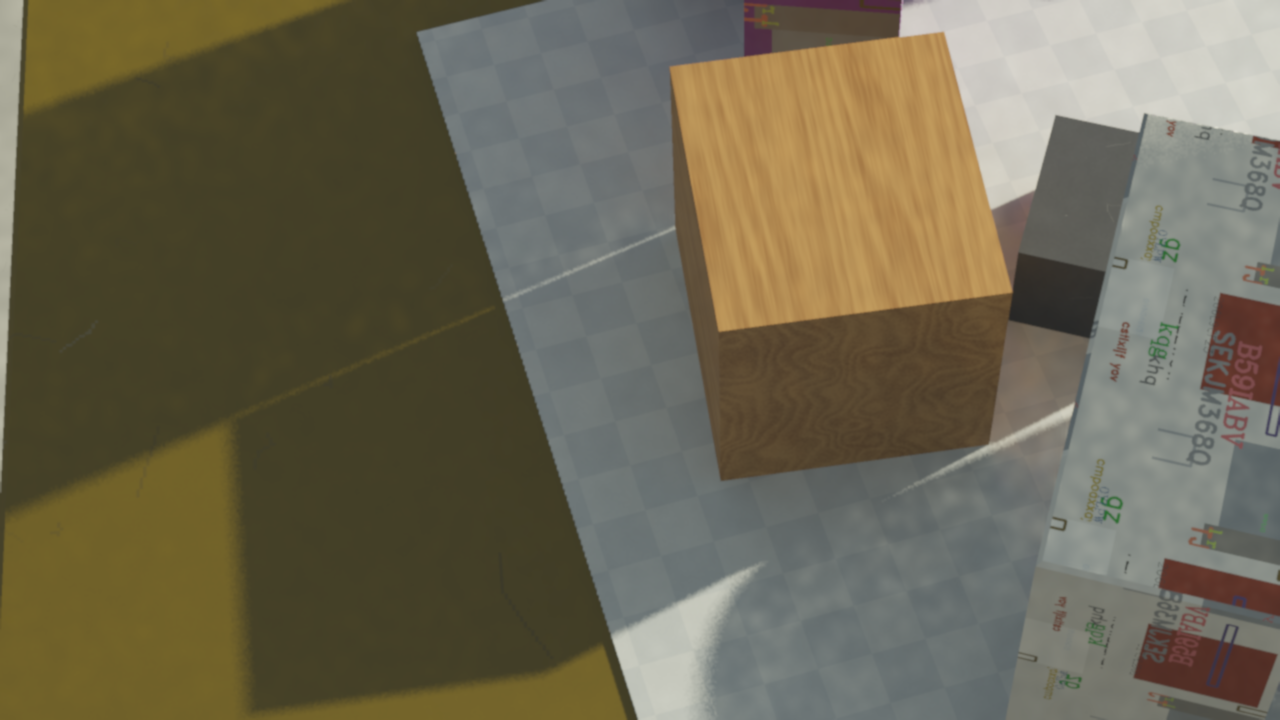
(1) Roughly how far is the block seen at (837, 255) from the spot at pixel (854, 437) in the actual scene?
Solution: 5.4 cm.
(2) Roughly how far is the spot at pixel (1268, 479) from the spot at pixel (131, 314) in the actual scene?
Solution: 32.4 cm.
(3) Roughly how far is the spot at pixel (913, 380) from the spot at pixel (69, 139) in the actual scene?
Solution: 23.3 cm.
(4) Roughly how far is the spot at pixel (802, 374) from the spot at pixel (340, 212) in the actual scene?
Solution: 14.3 cm.
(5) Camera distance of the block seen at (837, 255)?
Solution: 57.3 cm.
